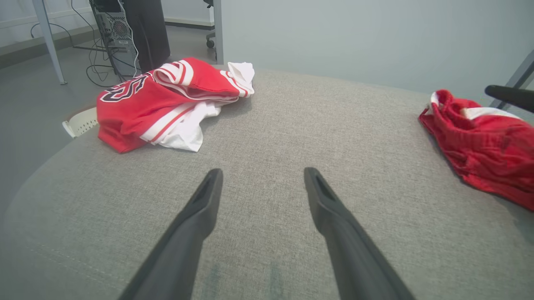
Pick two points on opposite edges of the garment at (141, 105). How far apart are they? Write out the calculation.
Actual size: about 15.6 cm
Opposite edges: (96, 106), (224, 104)
Apparent size = sqrt((224 - 96)^2 + (106 - 104)^2) = 128 px
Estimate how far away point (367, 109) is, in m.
0.32
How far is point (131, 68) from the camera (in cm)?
114.4
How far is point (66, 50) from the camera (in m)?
1.57
